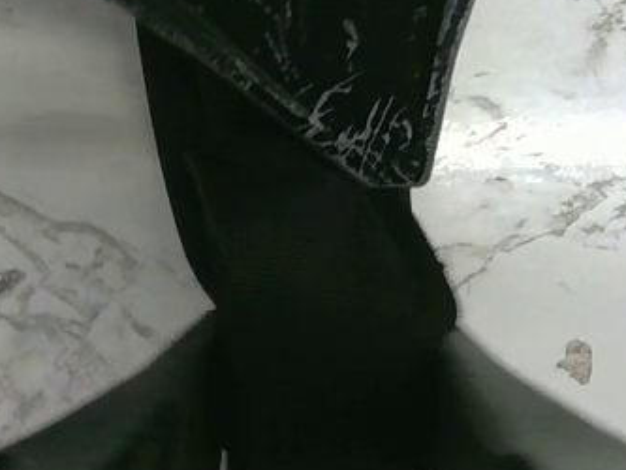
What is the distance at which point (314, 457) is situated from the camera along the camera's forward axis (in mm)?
128

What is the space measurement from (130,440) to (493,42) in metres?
0.095

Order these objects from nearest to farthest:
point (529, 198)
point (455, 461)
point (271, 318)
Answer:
1. point (455, 461)
2. point (271, 318)
3. point (529, 198)

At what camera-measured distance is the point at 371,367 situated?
0.128 m

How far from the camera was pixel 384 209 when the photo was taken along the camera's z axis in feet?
0.432

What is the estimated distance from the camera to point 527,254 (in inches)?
5.88

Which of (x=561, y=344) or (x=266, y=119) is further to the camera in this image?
(x=561, y=344)

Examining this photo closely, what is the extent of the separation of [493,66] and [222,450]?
0.085 metres

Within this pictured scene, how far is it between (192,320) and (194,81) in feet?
0.165

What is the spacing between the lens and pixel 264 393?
0.126 metres

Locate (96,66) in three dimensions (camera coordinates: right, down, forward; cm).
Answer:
(-3.9, -3.1, 13.5)

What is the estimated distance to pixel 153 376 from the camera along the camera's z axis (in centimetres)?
10.4

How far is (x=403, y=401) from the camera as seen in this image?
0.129 meters

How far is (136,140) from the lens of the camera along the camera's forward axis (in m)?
0.140

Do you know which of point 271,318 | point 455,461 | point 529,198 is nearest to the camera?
point 455,461

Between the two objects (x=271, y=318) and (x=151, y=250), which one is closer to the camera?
(x=271, y=318)

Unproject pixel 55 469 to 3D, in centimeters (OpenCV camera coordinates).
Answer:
(-2.5, 2.3, 7.3)

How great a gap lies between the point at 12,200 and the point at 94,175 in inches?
0.67

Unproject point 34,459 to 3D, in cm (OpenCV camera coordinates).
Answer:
(-2.8, 2.3, 7.6)

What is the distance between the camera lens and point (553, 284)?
0.152 meters

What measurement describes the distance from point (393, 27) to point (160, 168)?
58 millimetres
